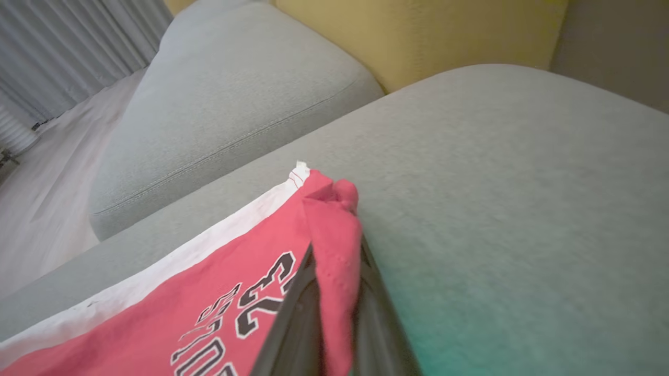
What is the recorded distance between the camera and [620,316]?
115 mm

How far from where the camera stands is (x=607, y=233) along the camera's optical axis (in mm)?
139

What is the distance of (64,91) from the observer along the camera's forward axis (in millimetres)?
2524

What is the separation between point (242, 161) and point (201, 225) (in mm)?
195

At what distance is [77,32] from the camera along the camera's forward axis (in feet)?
7.53

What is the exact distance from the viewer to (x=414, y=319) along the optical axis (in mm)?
135

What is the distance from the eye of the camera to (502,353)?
0.12 metres

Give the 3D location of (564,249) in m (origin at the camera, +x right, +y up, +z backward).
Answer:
(0.128, -0.023, -0.140)

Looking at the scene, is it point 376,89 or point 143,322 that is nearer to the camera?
point 143,322

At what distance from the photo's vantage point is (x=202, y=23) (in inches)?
40.37

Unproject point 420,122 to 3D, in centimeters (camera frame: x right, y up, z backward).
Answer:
(8.2, 8.4, -24.8)

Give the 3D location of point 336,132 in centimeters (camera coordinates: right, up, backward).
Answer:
(0.1, 8.2, -27.9)

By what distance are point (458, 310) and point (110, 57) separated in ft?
12.13

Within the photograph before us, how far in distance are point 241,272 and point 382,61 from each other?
416 mm

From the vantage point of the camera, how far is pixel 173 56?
0.76 metres

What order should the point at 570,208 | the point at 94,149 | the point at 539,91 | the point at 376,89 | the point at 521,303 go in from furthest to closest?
the point at 94,149 → the point at 376,89 → the point at 539,91 → the point at 570,208 → the point at 521,303

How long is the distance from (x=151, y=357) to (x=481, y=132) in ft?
0.94

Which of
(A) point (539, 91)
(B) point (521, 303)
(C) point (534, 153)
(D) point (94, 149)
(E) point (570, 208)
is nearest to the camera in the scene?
(B) point (521, 303)

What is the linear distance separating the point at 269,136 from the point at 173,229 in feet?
0.71

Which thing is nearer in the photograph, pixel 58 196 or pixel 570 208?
pixel 570 208

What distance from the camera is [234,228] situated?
0.20 metres

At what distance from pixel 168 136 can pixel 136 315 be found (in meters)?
0.35

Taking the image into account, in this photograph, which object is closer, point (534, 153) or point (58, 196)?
point (534, 153)
